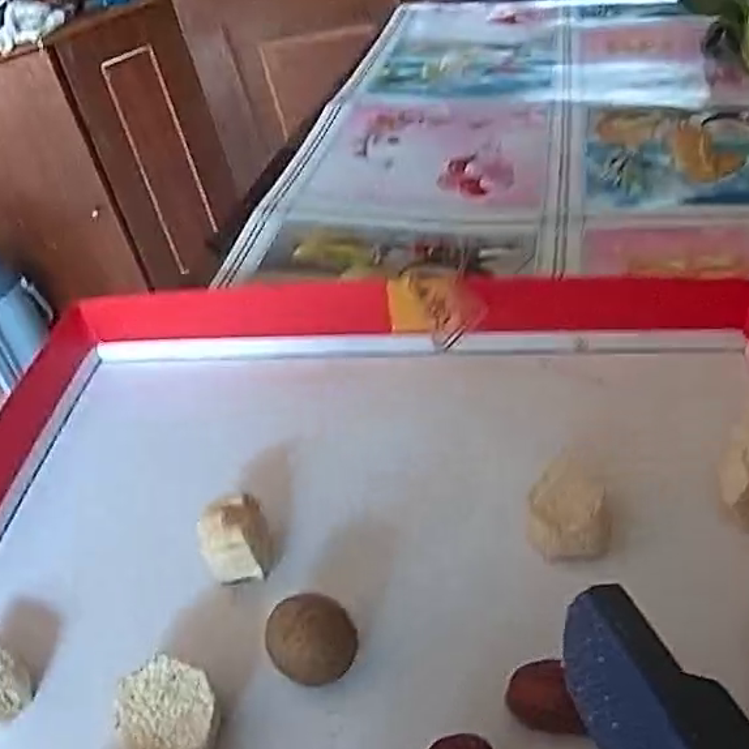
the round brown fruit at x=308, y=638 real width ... 2.3 cm.
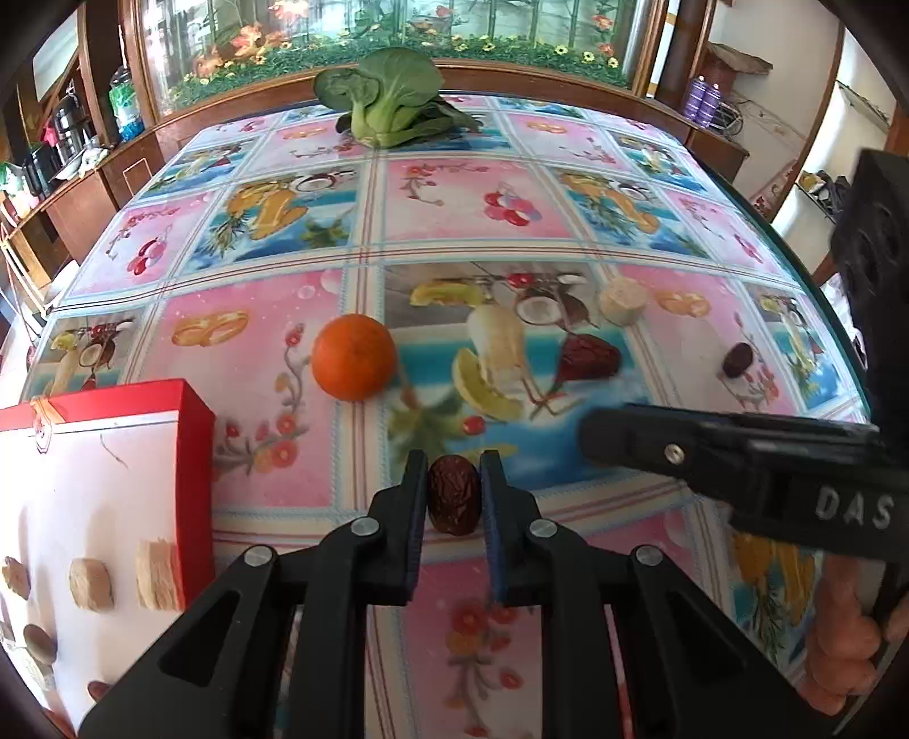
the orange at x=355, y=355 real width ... 3.2 cm.
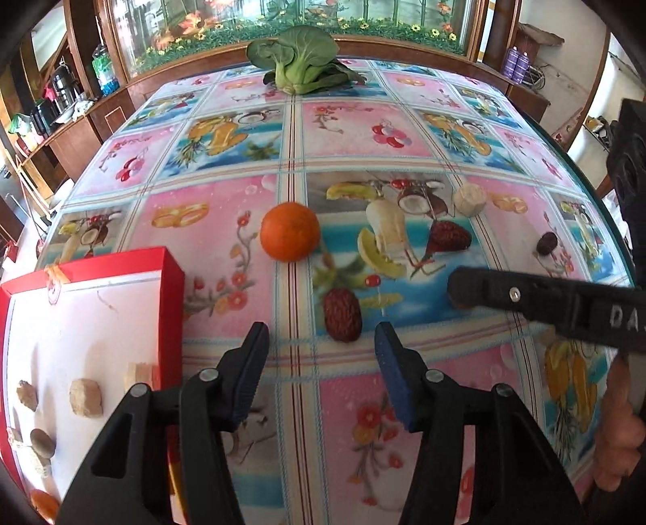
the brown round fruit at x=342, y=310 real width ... 1.7 cm.
